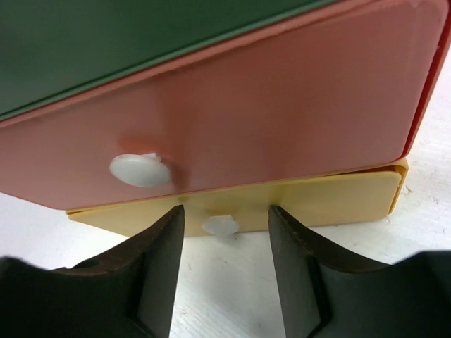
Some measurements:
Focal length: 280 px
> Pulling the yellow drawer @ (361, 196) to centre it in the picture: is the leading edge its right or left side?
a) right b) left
b
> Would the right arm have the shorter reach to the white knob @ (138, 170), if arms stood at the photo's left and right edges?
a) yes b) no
b
